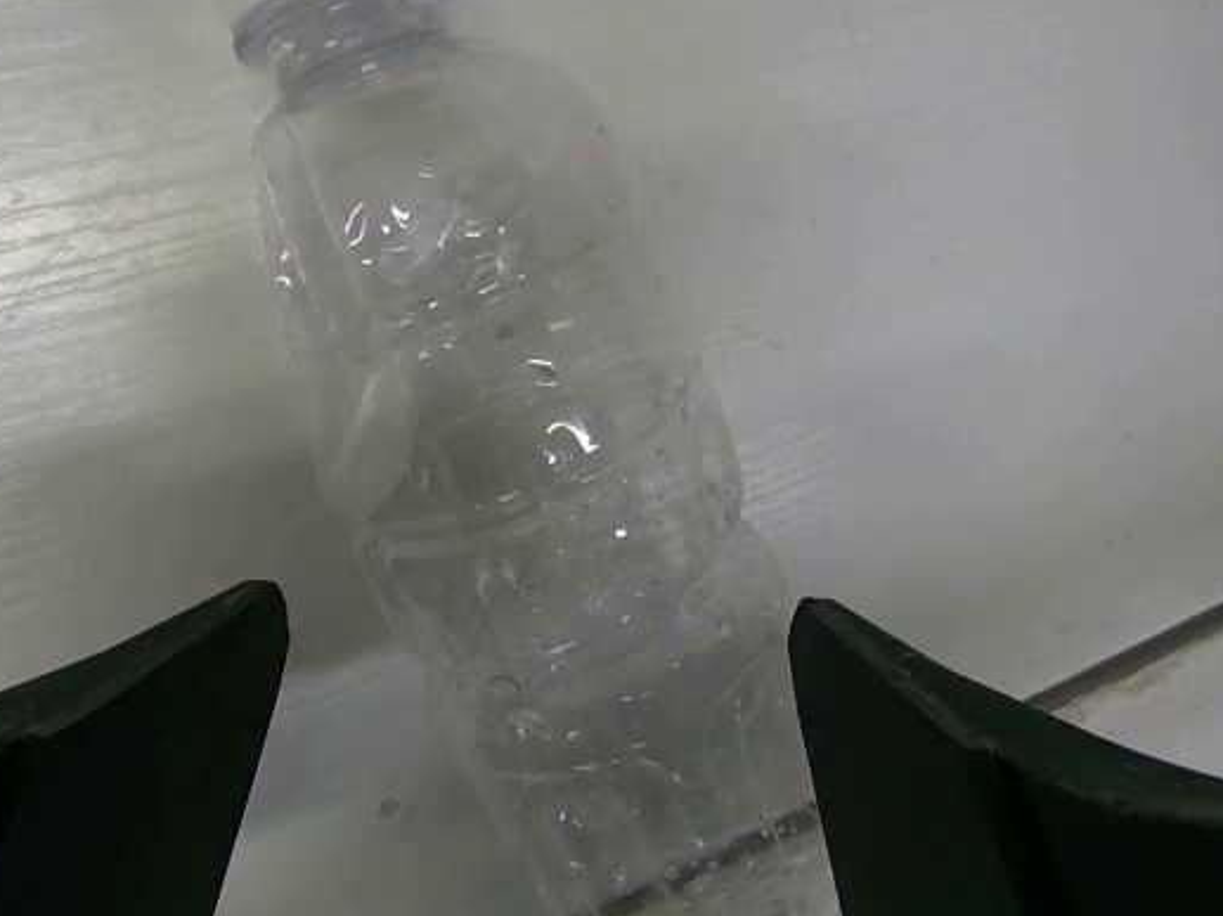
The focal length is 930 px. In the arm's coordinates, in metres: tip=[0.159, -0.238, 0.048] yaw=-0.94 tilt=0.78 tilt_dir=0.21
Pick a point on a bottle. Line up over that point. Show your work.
Bottle: at (519, 441)
Where the gripper would land: (476, 567)
Gap right in the picture: about 0.008 m
Gap up in the picture: about 0.024 m
Picture right, in the arm's axes = (cos(yaw), sin(yaw)) = (cos(-0.94), sin(-0.94)) = (0.590, -0.808)
Picture up, in the arm's axes = (-sin(yaw), cos(yaw)) = (0.808, 0.590)
Move = gap right * picture right + gap up * picture up = 0.008 * (0.590, -0.808) + 0.024 * (0.808, 0.590) = (0.024, 0.008) m
New position = tip + move = (0.159, -0.238) + (0.024, 0.008) = (0.183, -0.230) m
Length of the move = sqrt(0.024^2 + 0.008^2) = 0.025 m
Already lined up (within 0.02 m)? 0.025 >= 0.02, so no
